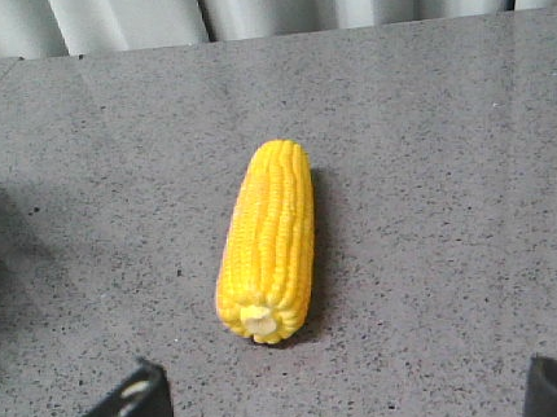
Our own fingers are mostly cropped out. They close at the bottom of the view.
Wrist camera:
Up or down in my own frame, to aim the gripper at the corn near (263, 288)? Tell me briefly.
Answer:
Move down.
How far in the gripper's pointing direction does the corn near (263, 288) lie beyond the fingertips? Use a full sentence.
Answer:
Counting only the direction the gripper points, the corn near (263, 288) is ahead of the jaw tips by 19.9 cm.
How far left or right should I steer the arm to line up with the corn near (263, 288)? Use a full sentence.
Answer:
I need to move sideways to line up with the corn near (263, 288), and the move is 4.0 cm to the left.
